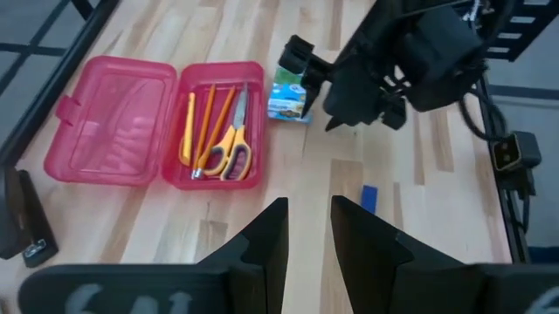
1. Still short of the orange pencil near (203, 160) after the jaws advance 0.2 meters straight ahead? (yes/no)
yes
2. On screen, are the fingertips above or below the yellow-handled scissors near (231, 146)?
below
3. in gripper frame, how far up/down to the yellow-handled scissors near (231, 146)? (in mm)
down: 74 millimeters
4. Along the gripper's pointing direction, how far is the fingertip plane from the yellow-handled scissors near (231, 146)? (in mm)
318 millimeters
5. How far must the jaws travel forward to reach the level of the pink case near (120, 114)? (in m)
0.34 meters
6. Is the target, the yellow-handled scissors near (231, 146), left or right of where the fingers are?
left
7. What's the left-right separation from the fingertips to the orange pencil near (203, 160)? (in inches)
left: 5 inches
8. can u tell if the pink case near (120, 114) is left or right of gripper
left
